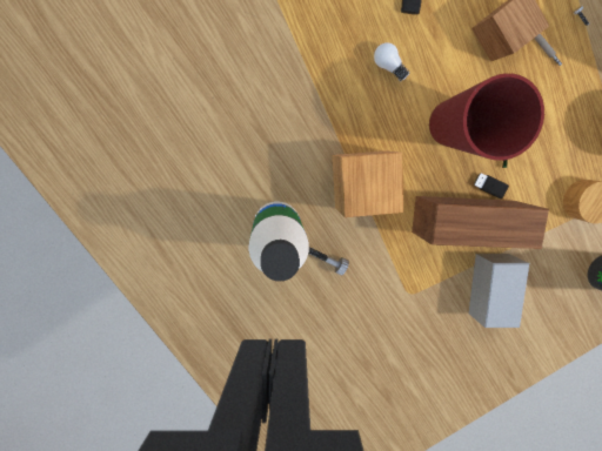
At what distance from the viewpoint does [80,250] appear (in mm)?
1231

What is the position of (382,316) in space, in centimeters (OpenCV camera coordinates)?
(9.6, 10.8, 46.5)

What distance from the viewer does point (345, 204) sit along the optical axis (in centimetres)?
37.4

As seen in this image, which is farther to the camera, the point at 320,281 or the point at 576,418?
the point at 576,418

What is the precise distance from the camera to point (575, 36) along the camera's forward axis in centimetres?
41.4

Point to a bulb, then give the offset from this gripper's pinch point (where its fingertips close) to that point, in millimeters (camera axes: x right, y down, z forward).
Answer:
(390, 60), offset (100, -219, 214)

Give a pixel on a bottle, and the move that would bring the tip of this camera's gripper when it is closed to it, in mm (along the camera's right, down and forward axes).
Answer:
(279,239), offset (-5, -47, 140)

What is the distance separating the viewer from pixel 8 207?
1.188m

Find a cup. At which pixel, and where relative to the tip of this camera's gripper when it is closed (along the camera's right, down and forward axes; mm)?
(490, 118), offset (200, -165, 220)

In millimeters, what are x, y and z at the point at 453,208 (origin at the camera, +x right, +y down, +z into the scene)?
(148, -17, 382)

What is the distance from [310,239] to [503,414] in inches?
57.29

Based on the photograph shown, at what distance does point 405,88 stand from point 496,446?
5.274 feet

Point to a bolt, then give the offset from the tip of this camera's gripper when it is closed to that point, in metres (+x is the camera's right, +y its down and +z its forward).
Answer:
[330, 261], offset (0.045, -0.018, 0.261)

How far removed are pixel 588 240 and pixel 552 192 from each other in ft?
0.258

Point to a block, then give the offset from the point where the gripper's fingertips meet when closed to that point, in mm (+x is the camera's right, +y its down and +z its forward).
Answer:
[368,183], offset (76, -97, 201)

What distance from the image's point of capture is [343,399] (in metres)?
0.484

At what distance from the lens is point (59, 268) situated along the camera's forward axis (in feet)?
4.060

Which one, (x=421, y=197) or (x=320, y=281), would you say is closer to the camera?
(x=421, y=197)

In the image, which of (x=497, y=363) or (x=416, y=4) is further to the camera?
(x=497, y=363)

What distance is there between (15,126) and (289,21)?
0.956 feet

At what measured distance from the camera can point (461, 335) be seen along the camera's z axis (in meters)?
0.478

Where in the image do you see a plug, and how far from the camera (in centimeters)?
(492, 186), 43.2 centimeters

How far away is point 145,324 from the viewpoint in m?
1.297
